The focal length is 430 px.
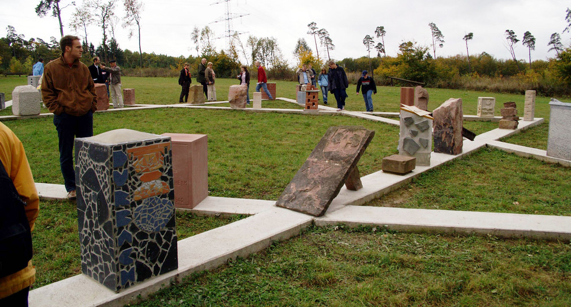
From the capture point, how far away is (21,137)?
29.4ft

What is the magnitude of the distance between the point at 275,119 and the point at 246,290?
9.08 m

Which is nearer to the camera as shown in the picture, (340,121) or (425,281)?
(425,281)

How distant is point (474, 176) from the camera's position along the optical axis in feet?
21.5

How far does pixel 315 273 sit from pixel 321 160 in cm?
203

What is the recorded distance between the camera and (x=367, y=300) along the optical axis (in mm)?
3004

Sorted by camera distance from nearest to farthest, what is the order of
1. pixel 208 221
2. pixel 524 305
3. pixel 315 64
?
1. pixel 524 305
2. pixel 208 221
3. pixel 315 64

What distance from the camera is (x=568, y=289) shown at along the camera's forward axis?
3131 millimetres

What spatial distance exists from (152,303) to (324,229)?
6.25 feet

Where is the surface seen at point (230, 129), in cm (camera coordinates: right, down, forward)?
(-135, -59, 1044)

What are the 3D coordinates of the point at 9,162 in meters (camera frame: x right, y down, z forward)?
(-1.18, 0.04, 1.82)

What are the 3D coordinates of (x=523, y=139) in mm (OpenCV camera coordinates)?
(5646, -342, 10094)

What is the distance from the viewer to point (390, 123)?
11.6m

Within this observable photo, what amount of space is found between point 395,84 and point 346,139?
28.2m

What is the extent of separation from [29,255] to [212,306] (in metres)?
1.41

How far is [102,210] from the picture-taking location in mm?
2865

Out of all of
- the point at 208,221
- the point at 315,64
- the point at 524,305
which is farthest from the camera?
the point at 315,64

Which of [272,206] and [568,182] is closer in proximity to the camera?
[272,206]

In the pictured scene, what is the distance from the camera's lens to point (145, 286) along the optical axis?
301 centimetres

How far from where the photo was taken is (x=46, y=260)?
11.8 feet

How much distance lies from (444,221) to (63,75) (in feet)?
14.5

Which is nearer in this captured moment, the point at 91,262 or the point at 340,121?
the point at 91,262

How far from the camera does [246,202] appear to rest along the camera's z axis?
195 inches
